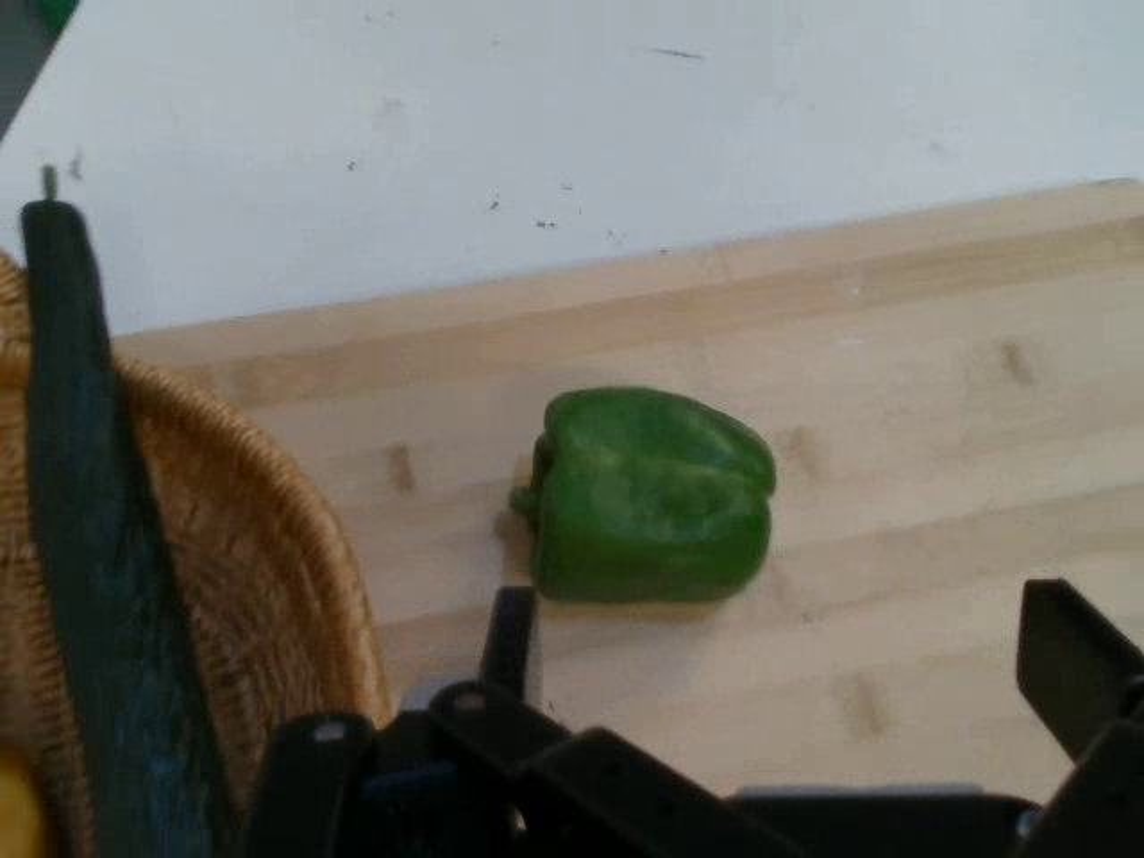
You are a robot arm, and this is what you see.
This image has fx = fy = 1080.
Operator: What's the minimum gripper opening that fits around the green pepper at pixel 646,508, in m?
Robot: Approximately 0.090 m
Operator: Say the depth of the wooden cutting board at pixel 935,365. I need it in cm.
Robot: Approximately 43.7 cm
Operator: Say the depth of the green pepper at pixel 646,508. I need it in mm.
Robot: Approximately 336 mm
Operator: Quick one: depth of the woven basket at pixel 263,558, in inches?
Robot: Approximately 14.4 in
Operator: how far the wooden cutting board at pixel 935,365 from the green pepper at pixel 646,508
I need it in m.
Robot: Approximately 0.167 m
